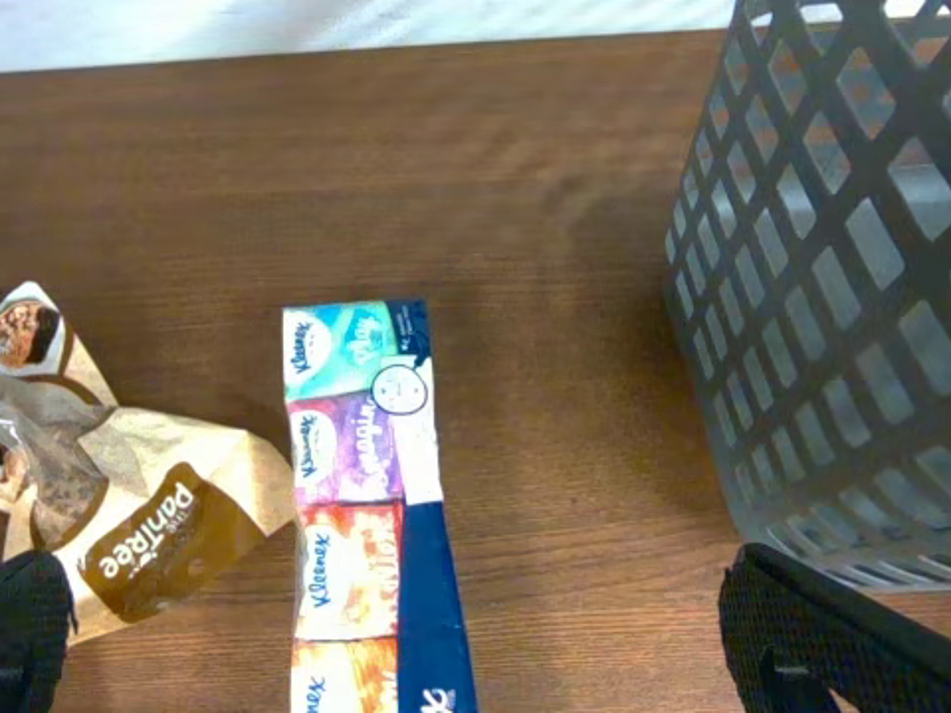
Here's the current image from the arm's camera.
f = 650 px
Tell me the distance from the viewpoint to the crinkled packet at pixel (x=143, y=492). Measure in centimeters. Number only.
29.8
Relative to where the hand is now, is the crinkled packet at pixel (x=143, y=492) left or right?
left
